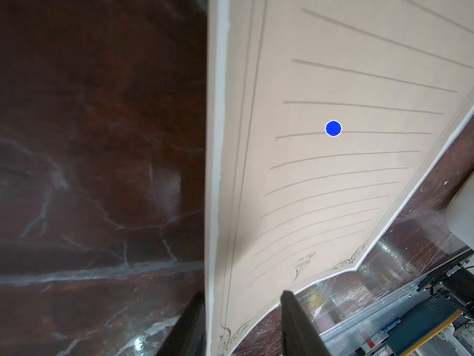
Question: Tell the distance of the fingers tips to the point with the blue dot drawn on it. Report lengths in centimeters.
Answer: 8.3 cm in a straight line.

